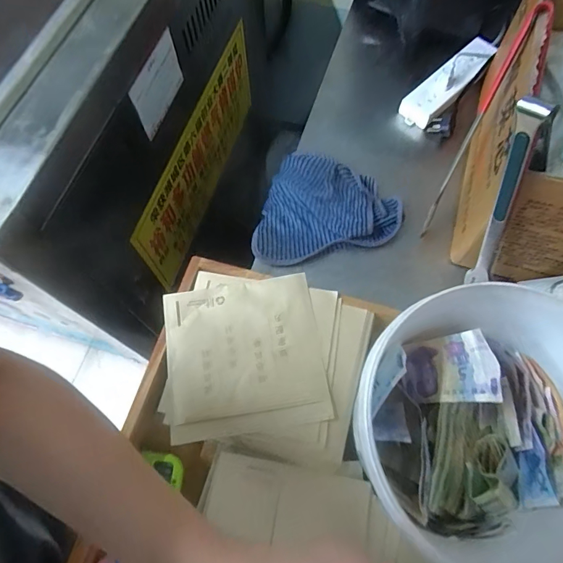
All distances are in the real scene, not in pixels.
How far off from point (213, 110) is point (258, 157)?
64.0 cm

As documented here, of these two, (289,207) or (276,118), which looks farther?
(276,118)

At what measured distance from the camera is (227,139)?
109.2 centimetres

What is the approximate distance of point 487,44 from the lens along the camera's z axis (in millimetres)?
711

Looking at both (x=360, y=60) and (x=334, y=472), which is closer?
(x=334, y=472)

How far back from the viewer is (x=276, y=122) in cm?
150.7

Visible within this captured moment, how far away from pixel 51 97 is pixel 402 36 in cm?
57.0

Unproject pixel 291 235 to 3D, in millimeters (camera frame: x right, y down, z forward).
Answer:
(14, -65, 585)

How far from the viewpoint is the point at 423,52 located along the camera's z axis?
72.2 centimetres

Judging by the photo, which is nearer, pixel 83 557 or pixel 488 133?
pixel 83 557

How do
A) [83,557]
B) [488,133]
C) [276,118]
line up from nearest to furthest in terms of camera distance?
1. [83,557]
2. [488,133]
3. [276,118]

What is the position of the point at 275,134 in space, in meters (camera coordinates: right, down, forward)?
(-0.024, -0.540, 1.522)

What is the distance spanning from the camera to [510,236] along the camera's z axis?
47.5cm

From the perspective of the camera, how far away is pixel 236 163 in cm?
160.1

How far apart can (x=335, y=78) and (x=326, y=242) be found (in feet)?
1.064

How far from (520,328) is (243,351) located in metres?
0.281

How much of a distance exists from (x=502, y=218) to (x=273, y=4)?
108.6cm

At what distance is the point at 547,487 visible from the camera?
1.189 feet

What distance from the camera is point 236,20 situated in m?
0.934

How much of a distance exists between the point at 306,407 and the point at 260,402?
5.0 cm

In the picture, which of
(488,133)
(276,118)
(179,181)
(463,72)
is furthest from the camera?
(276,118)

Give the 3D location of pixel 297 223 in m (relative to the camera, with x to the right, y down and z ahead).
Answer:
(0.023, -0.082, 0.588)

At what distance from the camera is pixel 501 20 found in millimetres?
705
